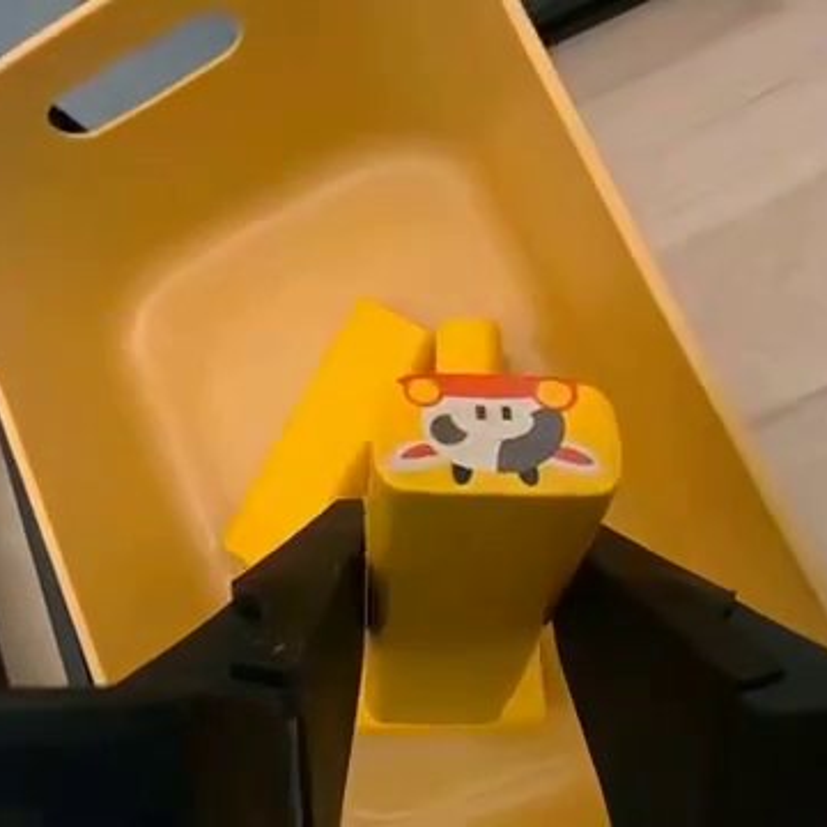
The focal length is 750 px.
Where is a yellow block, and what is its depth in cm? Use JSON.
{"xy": [497, 449], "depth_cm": 7.5}
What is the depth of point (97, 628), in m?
0.163
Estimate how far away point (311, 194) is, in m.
0.207
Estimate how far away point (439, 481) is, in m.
0.073
